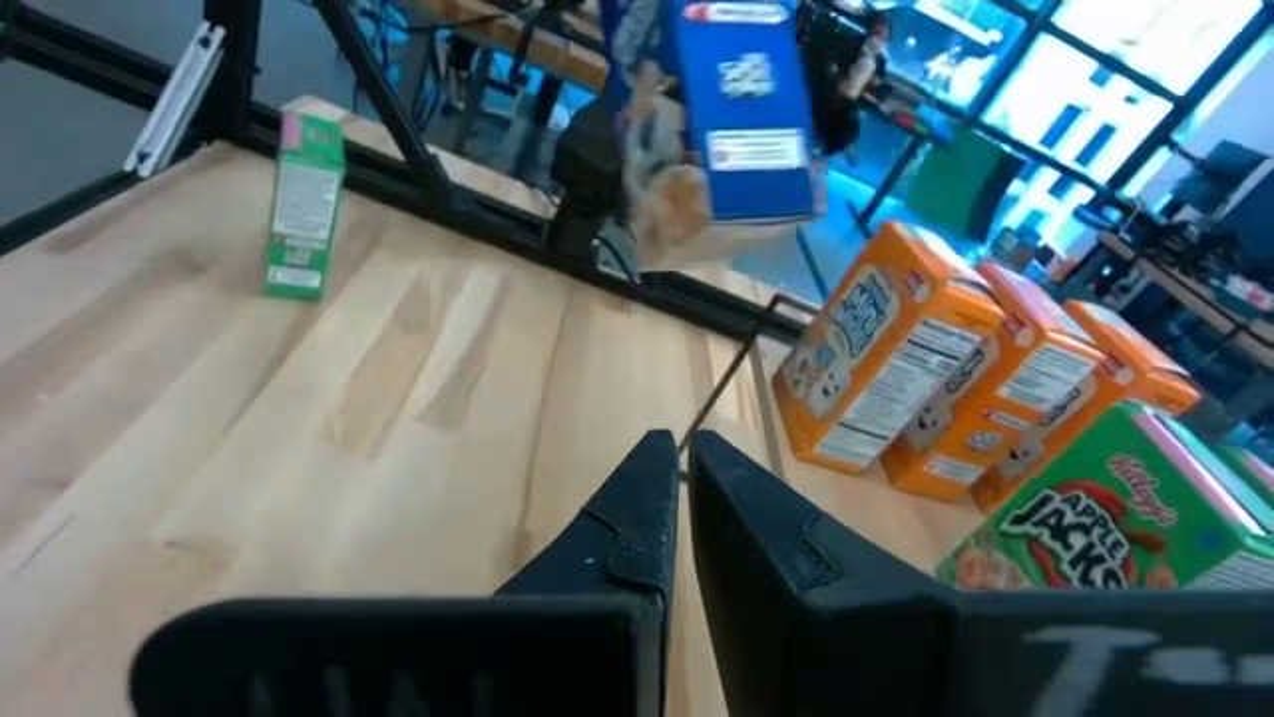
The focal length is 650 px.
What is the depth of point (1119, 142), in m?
4.254
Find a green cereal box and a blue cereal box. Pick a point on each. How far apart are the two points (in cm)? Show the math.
Green cereal box: pixel (311, 140), depth ≈ 45.6 cm
Blue cereal box: pixel (705, 80), depth ≈ 20.8 cm
Gap across the image ≈ 26.0 cm
Depth gap = 45.6 - 20.8 = 24.8 cm
Distance = sqrt(gap across the image^2 + depth gap^2) = sqrt(26.0^2 + 24.8^2) = 35.9 cm
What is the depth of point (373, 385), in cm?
47.2
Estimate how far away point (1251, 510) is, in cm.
22.1
